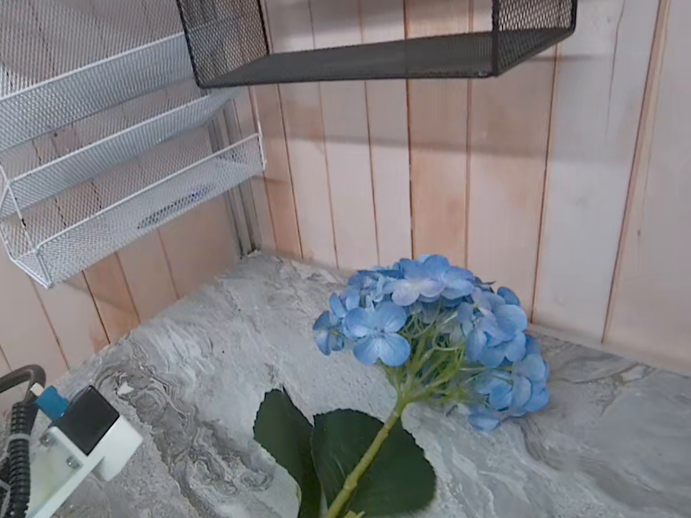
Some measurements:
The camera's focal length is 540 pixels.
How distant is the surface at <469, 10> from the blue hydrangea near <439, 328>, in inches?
Estimated: 11.3 in.
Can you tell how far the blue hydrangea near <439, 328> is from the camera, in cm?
It's 42.7 cm away.
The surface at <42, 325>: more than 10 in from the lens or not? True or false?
true
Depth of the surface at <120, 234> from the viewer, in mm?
The camera is 577 mm from the surface at <120, 234>.
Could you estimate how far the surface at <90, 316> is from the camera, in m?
It's about 0.681 m away.
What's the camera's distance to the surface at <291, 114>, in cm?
Its depth is about 72.2 cm.
